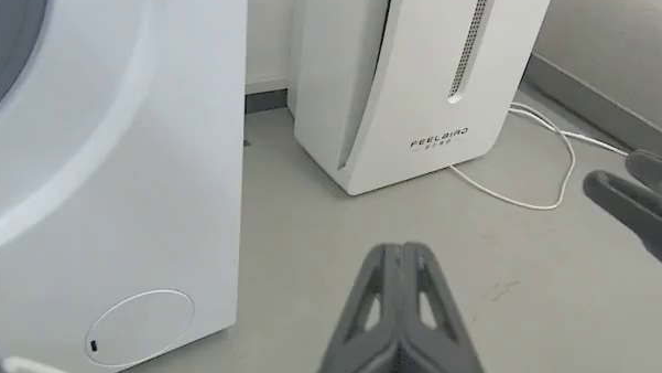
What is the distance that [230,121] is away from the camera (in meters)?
0.502

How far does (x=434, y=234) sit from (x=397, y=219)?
7.0 centimetres

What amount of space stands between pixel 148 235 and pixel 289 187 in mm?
446

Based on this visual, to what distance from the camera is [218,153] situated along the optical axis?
514 millimetres

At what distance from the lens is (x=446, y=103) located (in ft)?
2.931

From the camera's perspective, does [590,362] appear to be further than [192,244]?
Yes

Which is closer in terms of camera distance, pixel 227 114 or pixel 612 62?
pixel 227 114

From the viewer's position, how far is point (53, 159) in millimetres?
454

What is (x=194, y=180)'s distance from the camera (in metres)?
0.520

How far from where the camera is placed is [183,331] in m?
0.641

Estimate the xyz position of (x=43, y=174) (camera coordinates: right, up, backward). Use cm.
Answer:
(-22.4, 0.8, -45.5)

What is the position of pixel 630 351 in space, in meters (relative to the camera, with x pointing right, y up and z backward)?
(0.449, -0.249, -0.743)

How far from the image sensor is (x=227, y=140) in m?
0.510

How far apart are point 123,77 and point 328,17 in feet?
1.639

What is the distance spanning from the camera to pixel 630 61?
3.915 ft

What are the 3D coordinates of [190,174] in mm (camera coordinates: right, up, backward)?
(-127, 10, -513)

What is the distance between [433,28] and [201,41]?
1.393ft

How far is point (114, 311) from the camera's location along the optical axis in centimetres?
56.1

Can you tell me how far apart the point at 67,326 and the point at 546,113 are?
1.179m

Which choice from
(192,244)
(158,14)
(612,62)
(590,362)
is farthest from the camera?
(612,62)

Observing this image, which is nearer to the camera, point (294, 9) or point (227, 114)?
point (227, 114)

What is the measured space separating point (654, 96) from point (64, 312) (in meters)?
1.224

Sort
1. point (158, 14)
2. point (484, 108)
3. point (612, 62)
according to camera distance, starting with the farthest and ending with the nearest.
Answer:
point (612, 62), point (484, 108), point (158, 14)
